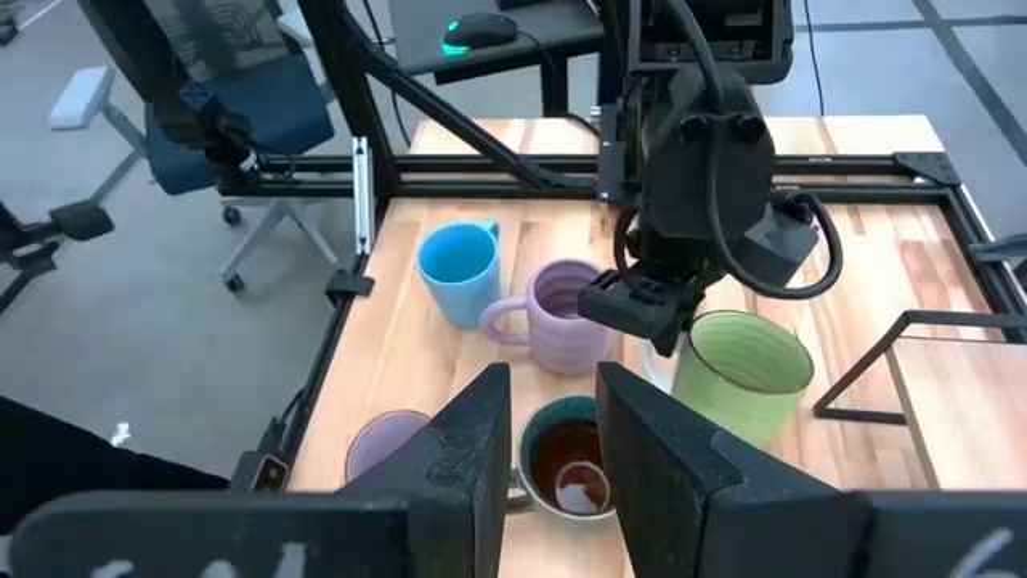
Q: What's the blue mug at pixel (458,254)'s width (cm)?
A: Close to 8.7 centimetres.
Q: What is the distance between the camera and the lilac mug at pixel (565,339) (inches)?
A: I'd estimate 19.7 inches.
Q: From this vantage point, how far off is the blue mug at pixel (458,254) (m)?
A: Its depth is about 0.601 metres.
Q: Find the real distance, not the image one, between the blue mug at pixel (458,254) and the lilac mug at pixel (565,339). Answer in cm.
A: About 17.5 centimetres, straight-line.
